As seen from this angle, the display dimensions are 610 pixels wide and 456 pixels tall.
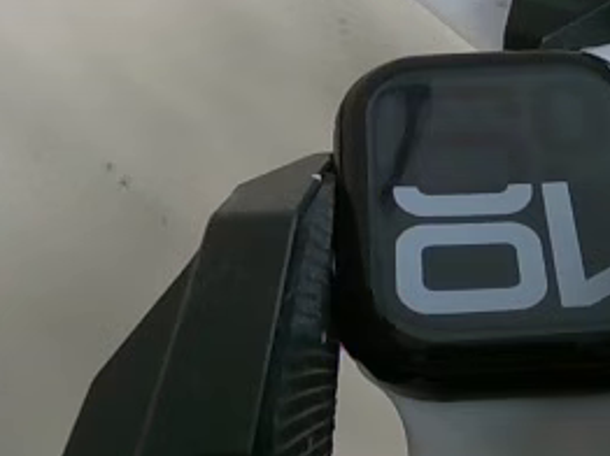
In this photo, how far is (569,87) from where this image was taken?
99mm

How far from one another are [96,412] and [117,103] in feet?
0.479

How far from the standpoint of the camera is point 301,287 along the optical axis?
0.076 m

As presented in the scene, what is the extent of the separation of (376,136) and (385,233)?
0.042ft

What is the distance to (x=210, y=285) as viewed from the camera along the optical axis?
0.074 meters

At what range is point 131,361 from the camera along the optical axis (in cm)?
7.1

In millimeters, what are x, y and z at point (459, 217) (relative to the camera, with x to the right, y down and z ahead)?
(15, -1, 90)

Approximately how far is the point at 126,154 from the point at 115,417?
14.0cm

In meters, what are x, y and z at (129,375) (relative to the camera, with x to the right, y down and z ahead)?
(-0.012, 0.010, 0.070)

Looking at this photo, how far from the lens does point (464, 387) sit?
0.275ft

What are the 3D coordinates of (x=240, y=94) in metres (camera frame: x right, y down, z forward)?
(-0.016, -0.034, 0.234)

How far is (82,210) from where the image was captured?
18.9 centimetres

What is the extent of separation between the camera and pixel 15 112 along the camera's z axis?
0.616 ft

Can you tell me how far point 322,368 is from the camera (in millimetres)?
83

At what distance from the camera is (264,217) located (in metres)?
0.083

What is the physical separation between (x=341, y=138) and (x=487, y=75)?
1.8 centimetres
